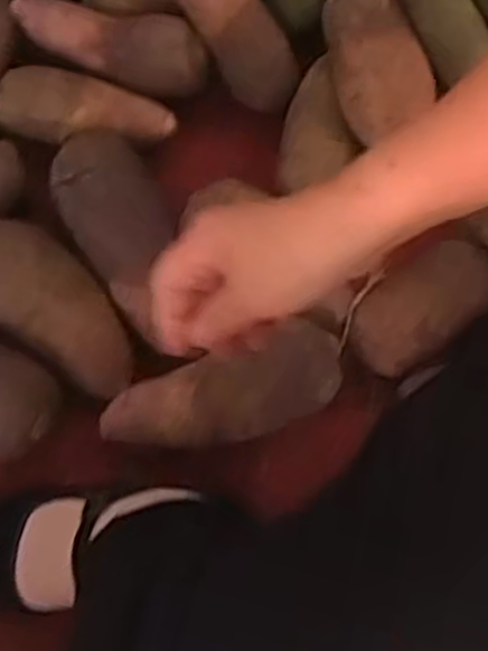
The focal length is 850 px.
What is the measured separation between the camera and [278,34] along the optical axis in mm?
735

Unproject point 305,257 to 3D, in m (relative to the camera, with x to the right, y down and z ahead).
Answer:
(0.028, -0.032, 0.387)

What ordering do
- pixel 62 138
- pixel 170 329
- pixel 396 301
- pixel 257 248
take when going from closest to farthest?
pixel 257 248 < pixel 170 329 < pixel 396 301 < pixel 62 138

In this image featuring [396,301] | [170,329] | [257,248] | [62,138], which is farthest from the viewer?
[62,138]

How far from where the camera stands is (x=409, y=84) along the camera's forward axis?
2.199ft

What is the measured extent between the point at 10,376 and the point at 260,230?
0.36 m

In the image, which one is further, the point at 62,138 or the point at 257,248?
the point at 62,138

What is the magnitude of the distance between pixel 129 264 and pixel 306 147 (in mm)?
179

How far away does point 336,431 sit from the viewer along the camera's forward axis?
68.5cm

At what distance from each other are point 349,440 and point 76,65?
416mm

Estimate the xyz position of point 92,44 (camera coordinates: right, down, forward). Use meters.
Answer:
(-0.138, -0.254, 0.742)

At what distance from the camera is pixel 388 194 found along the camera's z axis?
1.200 feet

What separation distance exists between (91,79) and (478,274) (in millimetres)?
381

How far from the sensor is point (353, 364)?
68.3 centimetres

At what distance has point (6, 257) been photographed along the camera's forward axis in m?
0.69

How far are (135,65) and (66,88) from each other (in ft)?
0.21

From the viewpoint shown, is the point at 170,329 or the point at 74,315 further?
the point at 74,315

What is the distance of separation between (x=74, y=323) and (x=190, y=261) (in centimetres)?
28.3

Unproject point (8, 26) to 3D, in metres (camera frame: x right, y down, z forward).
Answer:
(-0.221, -0.279, 0.768)

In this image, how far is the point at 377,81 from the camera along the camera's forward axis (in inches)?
26.41

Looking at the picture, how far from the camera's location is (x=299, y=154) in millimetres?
716

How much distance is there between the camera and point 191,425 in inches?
26.73

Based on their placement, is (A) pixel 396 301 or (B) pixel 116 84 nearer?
(A) pixel 396 301
